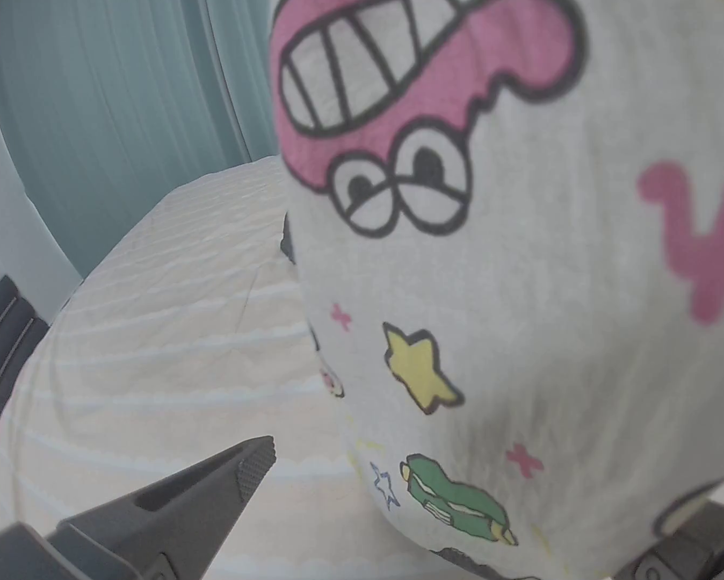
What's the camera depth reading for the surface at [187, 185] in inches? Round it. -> 45 inches
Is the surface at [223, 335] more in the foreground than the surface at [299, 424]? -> no
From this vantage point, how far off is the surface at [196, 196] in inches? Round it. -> 37 inches
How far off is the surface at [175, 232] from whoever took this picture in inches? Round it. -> 27 inches
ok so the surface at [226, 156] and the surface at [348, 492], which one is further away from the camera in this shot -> the surface at [226, 156]
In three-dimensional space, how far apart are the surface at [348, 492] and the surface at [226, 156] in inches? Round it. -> 62 inches
